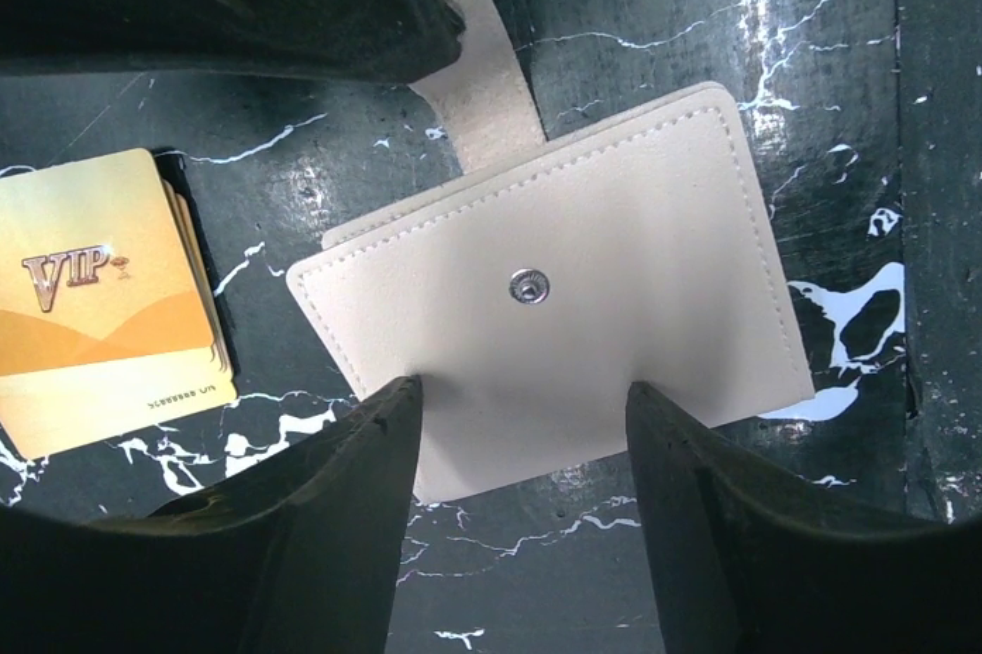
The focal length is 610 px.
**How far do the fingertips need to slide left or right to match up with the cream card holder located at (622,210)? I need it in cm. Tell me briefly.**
Roughly 2.2 cm right.

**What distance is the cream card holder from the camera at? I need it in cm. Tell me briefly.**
That's 12.8 cm.

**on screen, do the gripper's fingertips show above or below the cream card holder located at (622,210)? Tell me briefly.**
The gripper's fingertips appear below the cream card holder located at (622,210) in the picture.

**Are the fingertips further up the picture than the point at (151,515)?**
Yes.

